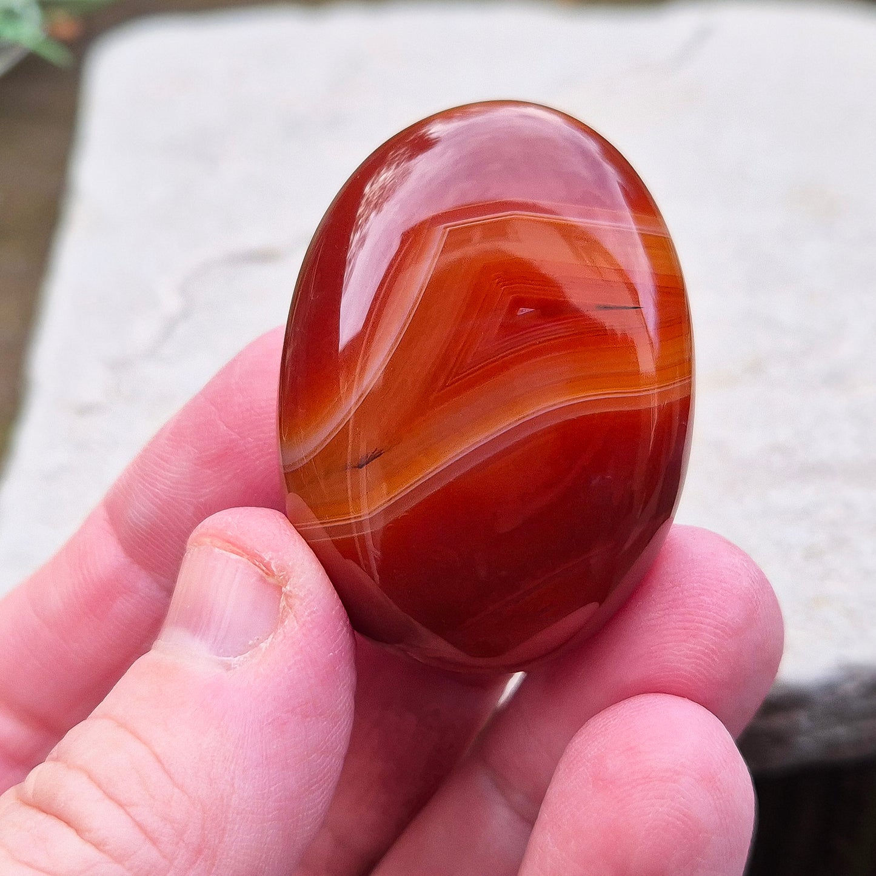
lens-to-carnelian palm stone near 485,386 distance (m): 0.169
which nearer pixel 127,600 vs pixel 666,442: pixel 666,442
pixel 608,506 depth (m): 0.171
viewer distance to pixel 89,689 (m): 0.220
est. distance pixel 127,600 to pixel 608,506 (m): 0.078
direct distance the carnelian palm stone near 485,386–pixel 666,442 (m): 0.022
